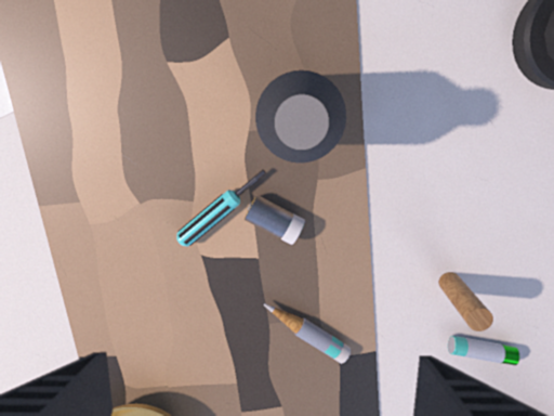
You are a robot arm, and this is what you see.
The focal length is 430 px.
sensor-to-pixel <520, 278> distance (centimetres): 41
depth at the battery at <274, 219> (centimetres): 38
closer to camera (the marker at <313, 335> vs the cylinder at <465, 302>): cylinder
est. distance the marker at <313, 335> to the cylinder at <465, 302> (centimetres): 14
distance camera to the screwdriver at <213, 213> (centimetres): 39
